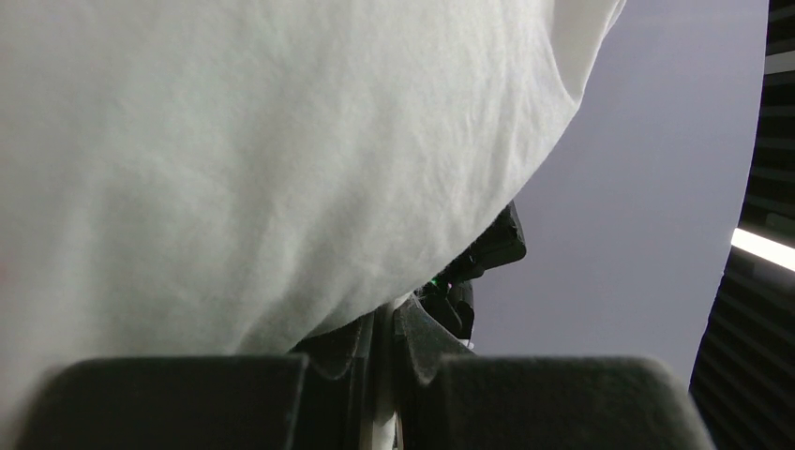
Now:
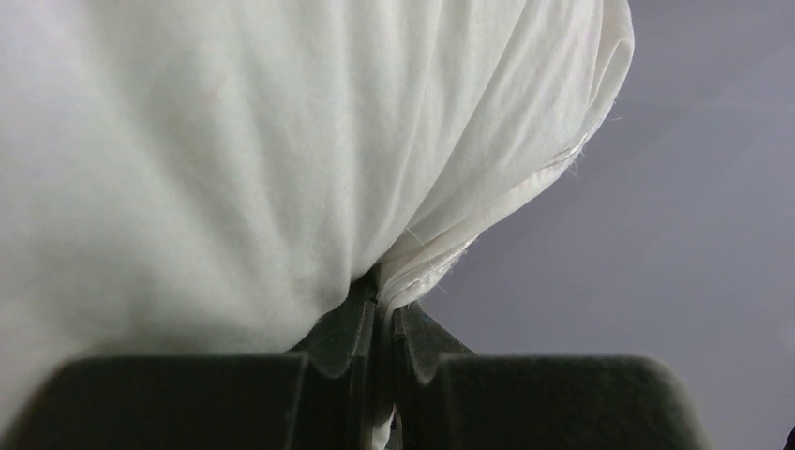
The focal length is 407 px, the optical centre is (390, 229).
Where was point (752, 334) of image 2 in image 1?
[672, 238]
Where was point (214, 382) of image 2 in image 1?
on the gripper
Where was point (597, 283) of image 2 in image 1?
[534, 219]
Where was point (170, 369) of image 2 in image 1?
on the gripper
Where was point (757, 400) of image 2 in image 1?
[684, 296]
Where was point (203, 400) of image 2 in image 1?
on the gripper
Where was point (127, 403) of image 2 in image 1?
on the gripper
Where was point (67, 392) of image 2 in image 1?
on the gripper
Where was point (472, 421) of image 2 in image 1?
on the gripper
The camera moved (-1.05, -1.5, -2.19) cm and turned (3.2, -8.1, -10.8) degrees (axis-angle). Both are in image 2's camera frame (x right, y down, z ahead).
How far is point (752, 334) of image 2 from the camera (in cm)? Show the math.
Match in image 1: (672, 238)
Lens distortion: small
Corrected for the turn = (672, 238) rotated by (-3.2, 8.1, 10.8) degrees = (759, 329)
Shift in x = 759 - 752 = 7 px, too small to triangulate
Estimated depth ≈ 64.0 cm
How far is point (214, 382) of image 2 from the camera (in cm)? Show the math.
Match in image 1: it moves with the camera, so can't triangulate
Estimated depth ≈ 3.2 cm
